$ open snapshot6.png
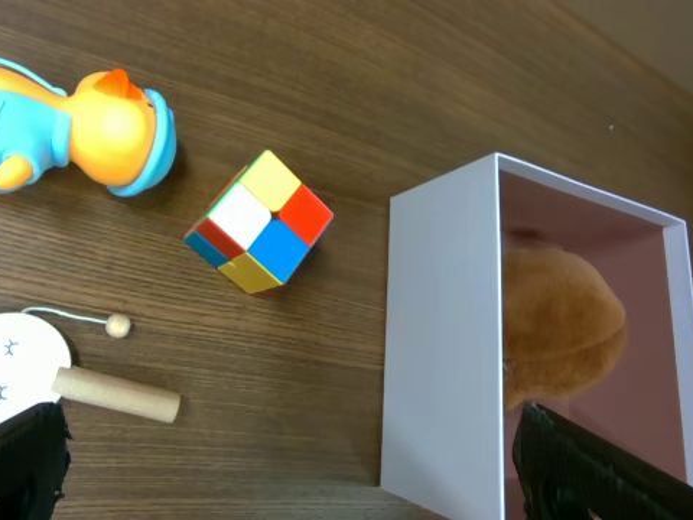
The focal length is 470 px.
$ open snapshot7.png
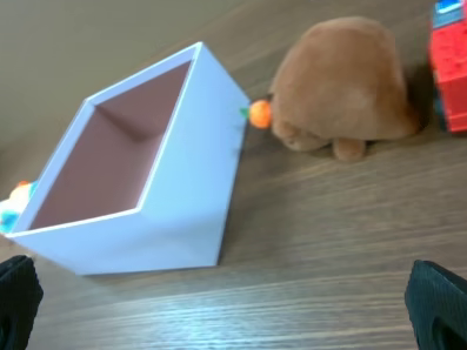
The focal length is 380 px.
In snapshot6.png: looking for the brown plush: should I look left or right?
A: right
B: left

A

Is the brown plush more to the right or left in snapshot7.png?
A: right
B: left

A

